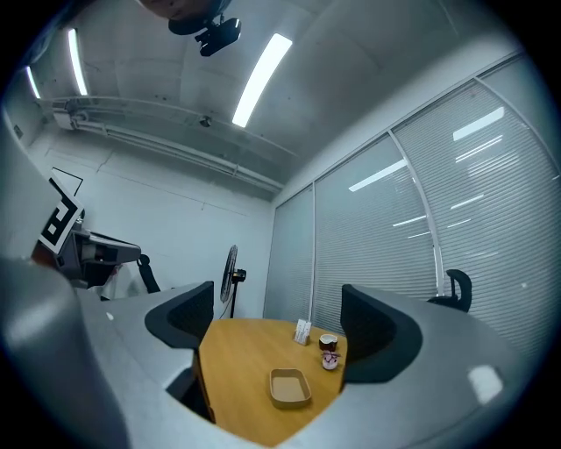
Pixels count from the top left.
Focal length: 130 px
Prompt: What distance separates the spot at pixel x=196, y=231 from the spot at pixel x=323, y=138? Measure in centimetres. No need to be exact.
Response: Just about 241 centimetres.

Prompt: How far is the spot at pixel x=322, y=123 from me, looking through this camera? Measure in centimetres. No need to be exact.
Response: That's 180 centimetres.

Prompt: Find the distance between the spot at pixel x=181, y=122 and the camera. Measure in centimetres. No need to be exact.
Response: Close to 164 centimetres.

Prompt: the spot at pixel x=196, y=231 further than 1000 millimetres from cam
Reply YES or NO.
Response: YES

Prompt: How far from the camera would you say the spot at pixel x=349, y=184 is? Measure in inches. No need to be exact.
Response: The camera is 46 inches from the spot at pixel x=349, y=184.

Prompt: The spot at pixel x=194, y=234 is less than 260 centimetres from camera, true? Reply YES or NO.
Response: YES

